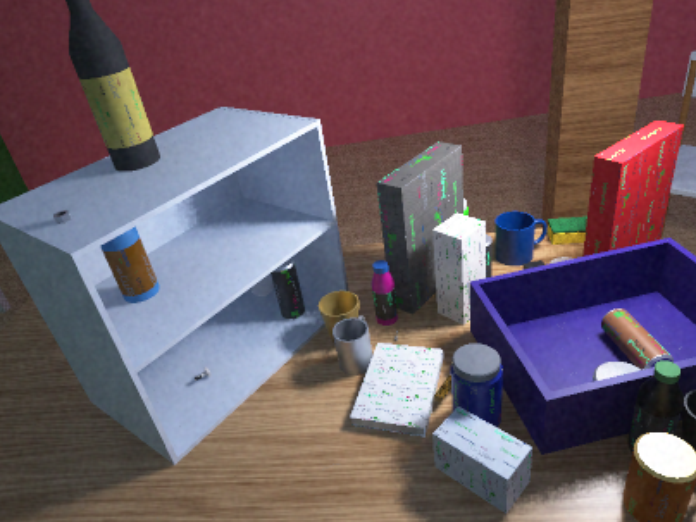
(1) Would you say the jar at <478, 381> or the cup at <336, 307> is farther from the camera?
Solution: Between the jar at <478, 381> and the cup at <336, 307>, the one lying at greater depth is the cup.
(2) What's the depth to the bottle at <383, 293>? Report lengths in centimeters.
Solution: Seen from the camera, the bottle at <383, 293> lies at a depth of 107.9 centimeters.
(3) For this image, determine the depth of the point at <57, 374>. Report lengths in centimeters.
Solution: Along the camera's viewing axis, the point at <57, 374> is 113.8 centimeters out.
